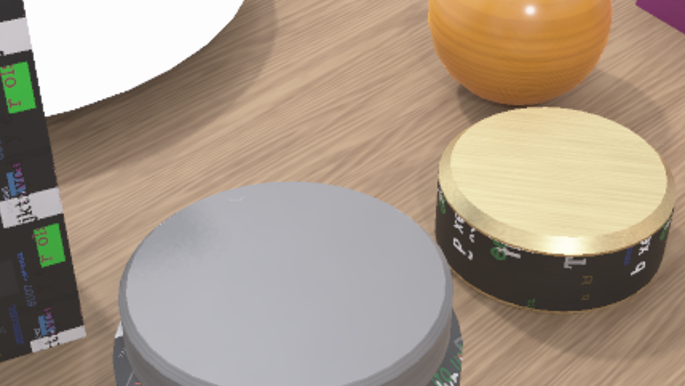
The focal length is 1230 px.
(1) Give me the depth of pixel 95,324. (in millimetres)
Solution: ~423 millimeters
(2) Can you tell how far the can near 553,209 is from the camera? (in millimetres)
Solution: ~417 millimeters
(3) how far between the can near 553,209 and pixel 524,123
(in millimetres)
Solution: ~51 millimeters
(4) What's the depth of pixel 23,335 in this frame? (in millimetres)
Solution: ~406 millimeters
